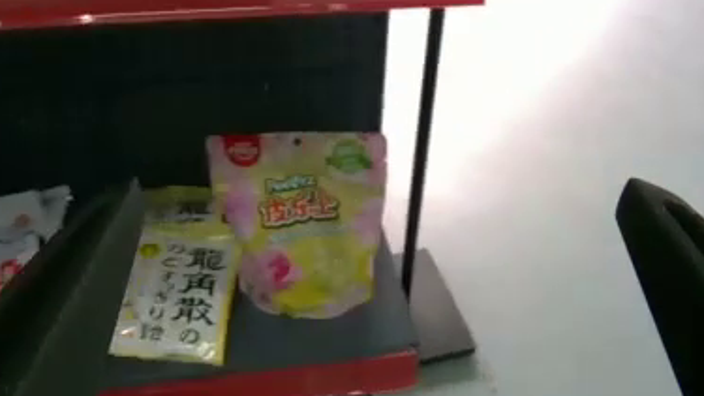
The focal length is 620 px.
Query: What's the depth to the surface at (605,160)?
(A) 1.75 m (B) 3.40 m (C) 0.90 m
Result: A
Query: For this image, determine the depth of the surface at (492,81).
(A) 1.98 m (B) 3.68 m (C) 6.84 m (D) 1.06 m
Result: A
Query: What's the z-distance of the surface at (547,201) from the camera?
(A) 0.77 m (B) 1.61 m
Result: B
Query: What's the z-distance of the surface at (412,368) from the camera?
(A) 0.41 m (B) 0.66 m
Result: B
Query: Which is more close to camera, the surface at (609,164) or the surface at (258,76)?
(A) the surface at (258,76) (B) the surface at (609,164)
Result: A
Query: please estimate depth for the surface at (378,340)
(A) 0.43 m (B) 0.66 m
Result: B
